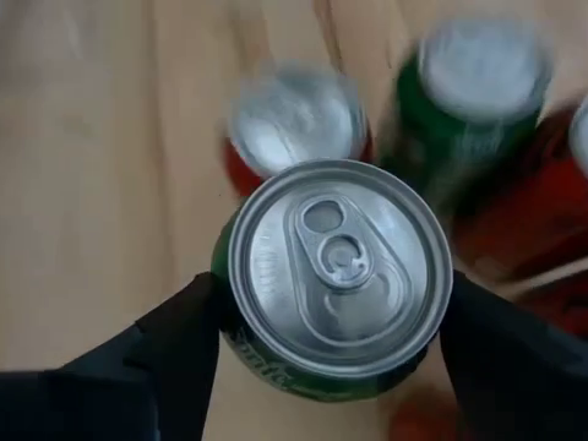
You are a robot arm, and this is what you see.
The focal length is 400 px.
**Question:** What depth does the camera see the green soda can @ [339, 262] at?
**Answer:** Around 0.090 m.

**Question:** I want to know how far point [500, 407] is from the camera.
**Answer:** Around 0.075 m.

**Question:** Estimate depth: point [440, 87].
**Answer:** Around 0.161 m.

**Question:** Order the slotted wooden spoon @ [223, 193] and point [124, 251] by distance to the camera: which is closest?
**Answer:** No slotted wooden spoon in view.

